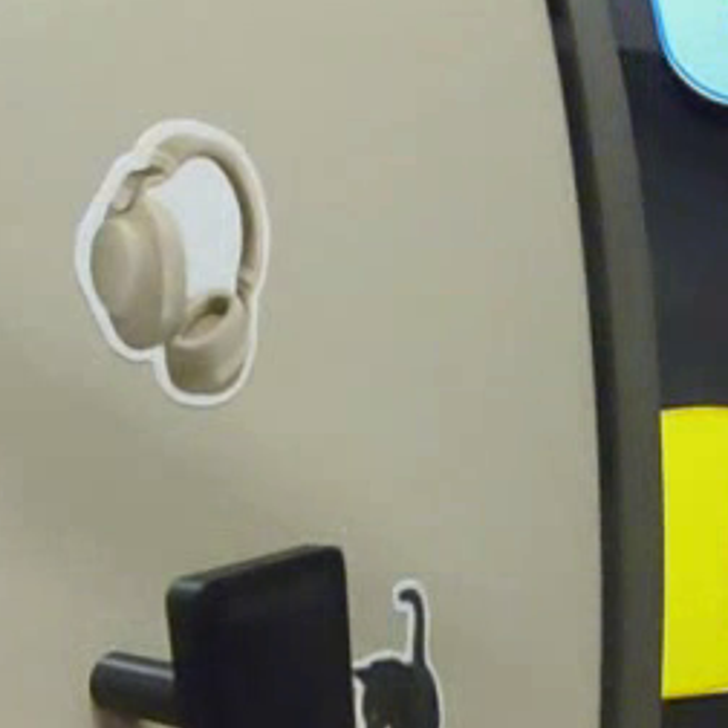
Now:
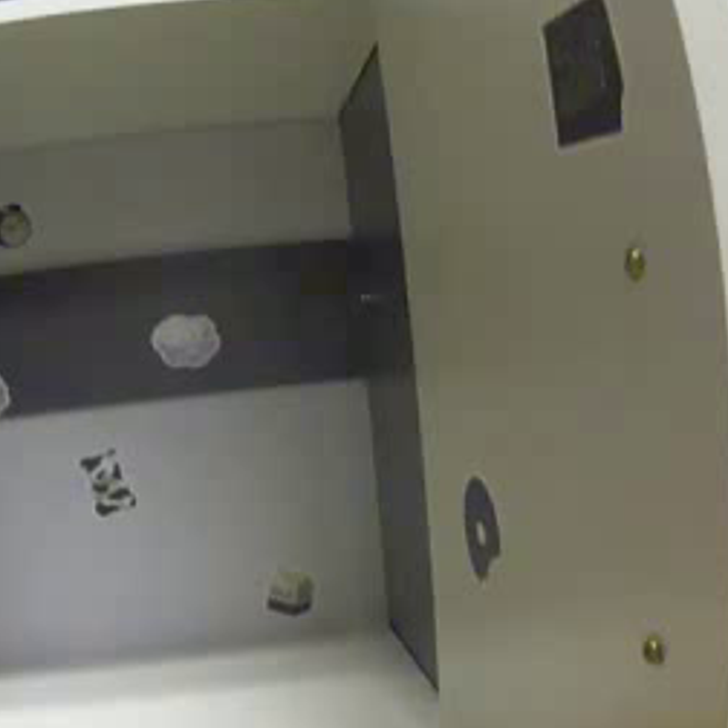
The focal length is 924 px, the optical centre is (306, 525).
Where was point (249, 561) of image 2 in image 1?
hidden
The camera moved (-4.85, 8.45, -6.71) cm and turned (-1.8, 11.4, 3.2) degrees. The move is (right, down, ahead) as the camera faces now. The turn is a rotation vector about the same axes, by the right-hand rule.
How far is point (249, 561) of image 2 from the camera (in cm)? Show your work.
Match in image 1: hidden, so can't triangulate
Depth ≈ 71.7 cm
